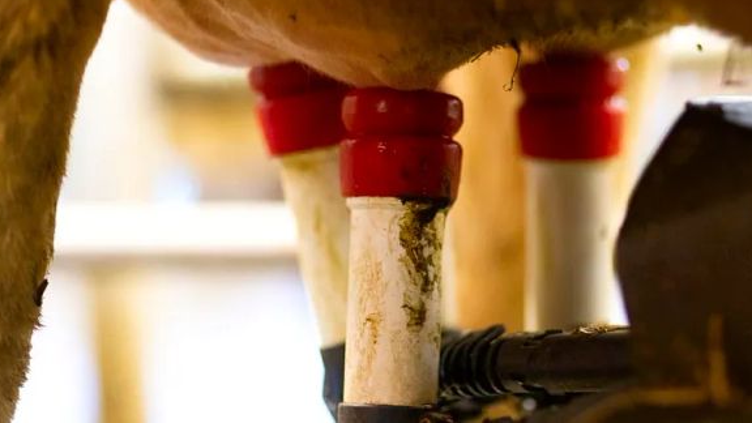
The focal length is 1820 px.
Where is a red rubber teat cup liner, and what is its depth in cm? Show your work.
Location: (401, 144)
Edges: (344, 140), (461, 150)
Apparent size = sqrt((461 - 344)**2 + (150 - 140)**2) = 117 px
True size ~ 5.8 cm
Depth = focal length * true size / apparent size = 1820 * 5.8 / 117 = 90.2 cm
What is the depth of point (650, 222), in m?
0.732
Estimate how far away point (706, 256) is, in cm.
71.9
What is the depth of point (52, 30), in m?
0.806
